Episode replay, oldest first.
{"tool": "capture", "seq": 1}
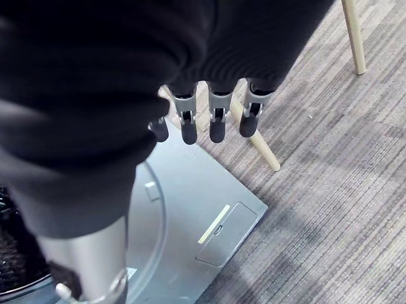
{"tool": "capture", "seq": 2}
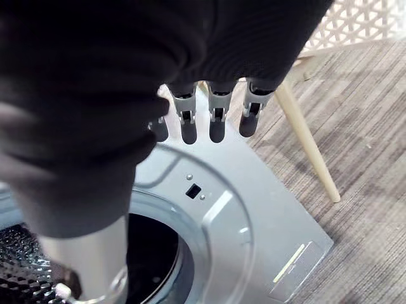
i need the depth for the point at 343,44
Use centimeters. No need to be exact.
21
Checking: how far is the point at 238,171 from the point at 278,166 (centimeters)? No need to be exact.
52
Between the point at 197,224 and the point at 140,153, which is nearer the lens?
point at 140,153
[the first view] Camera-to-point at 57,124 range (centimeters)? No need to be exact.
5
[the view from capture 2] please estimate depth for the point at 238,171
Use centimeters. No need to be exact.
27
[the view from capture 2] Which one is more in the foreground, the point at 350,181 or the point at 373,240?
point at 373,240
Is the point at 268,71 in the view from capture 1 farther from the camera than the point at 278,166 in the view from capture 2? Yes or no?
No.
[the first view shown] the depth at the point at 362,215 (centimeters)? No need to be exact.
37
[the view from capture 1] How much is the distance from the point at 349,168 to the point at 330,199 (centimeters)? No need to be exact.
8
